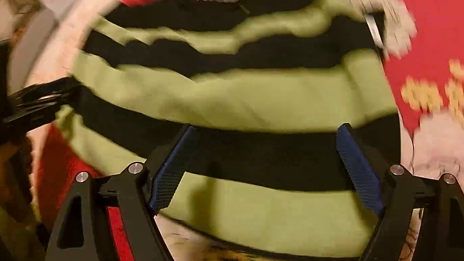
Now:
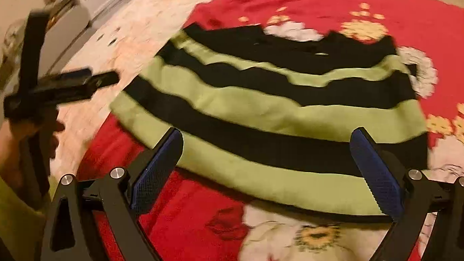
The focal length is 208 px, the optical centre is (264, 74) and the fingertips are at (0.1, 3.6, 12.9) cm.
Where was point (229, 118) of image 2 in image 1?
[125, 107]
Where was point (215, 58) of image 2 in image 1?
[128, 36]
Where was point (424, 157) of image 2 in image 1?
[397, 146]
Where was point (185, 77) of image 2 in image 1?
[94, 65]
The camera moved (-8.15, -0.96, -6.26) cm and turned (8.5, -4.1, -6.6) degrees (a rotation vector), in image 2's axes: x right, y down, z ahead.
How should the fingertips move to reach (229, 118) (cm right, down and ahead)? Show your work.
Same point in image 1: (125, 107)
Lens distortion: too large to triangulate
Depth by eye ≈ 22.7 cm
Right of the camera ≈ -4.0 cm
Down from the camera ≈ 5.0 cm
From the fingertips = (right, down, depth) − fingertips = (-4.0, 5.0, 22.7) − (0.1, 3.6, 12.9) = (-4.1, 1.4, 9.8) cm
Between the fingers? no
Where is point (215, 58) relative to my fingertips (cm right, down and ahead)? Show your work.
Same point in image 1: (128, 36)
Lens distortion: too large to triangulate
Depth by eye ≈ 30.7 cm
Right of the camera ≈ -7.5 cm
Down from the camera ≈ -2.4 cm
From the fingertips = (right, down, depth) − fingertips = (-7.5, -2.4, 30.7) − (0.1, 3.6, 12.9) = (-7.6, -6.0, 17.8) cm
Between the fingers? no
